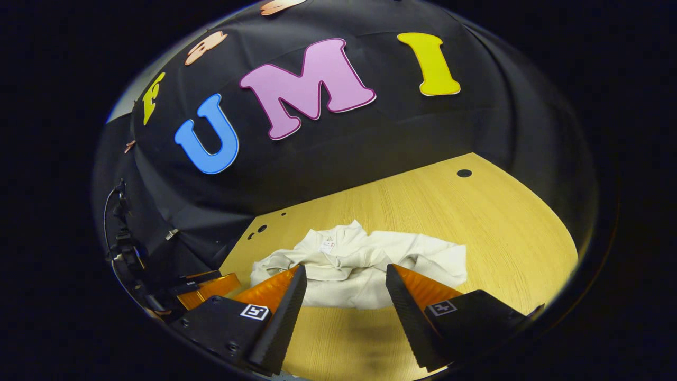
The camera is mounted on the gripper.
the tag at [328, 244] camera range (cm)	46
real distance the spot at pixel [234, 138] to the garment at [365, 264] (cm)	58
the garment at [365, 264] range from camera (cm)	32
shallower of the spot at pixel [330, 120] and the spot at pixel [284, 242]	spot at pixel [330, 120]
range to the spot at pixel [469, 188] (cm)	40
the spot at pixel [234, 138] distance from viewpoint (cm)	47
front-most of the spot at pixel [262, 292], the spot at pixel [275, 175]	spot at pixel [262, 292]
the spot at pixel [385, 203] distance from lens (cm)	54
